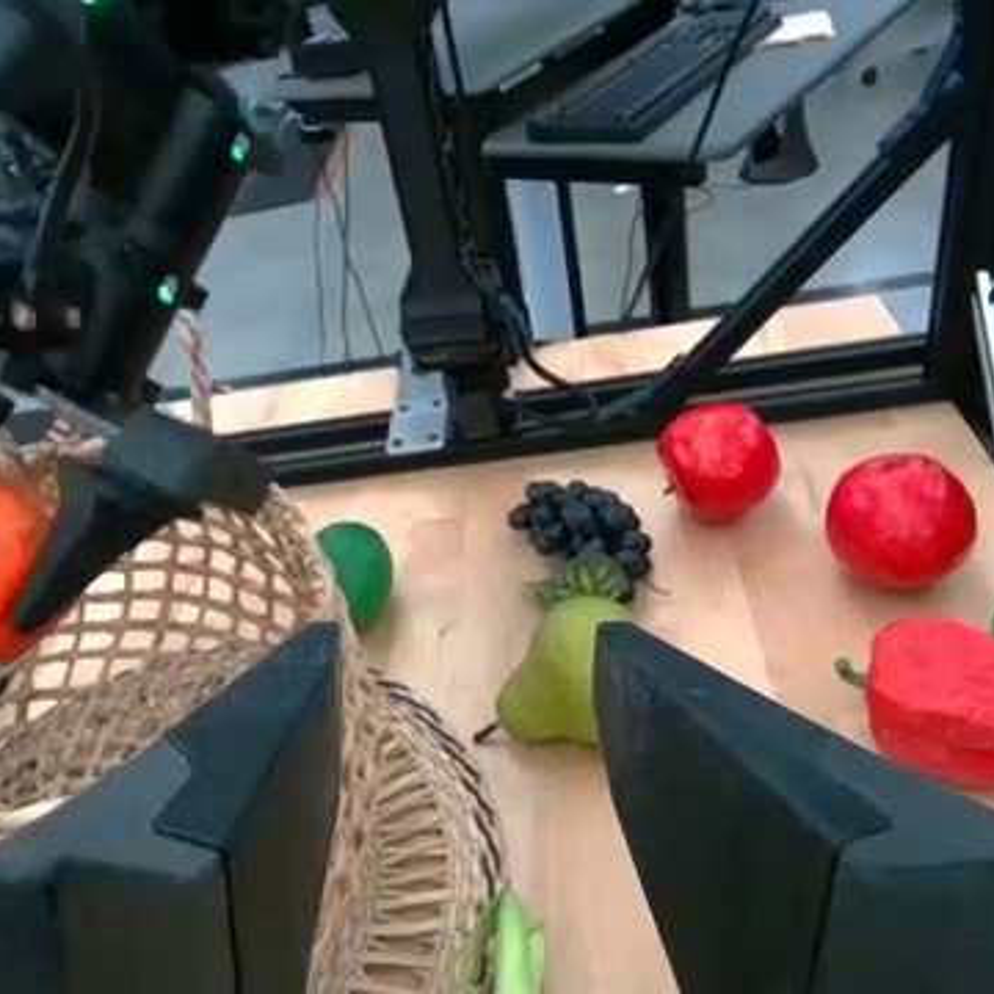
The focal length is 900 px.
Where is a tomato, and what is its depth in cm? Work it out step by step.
Location: (901, 514)
Edge pixels: (901, 454), (901, 589)
Apparent span = 589 - 454 = 135 px
Actual span: about 8.3 cm
Depth = focal length * actual span / apparent span = 900 * 8.3 / 135 = 55.3 cm
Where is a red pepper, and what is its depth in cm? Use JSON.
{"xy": [956, 691], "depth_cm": 42.3}
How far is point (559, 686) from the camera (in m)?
0.491
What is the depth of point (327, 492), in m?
0.773
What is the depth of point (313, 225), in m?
3.873
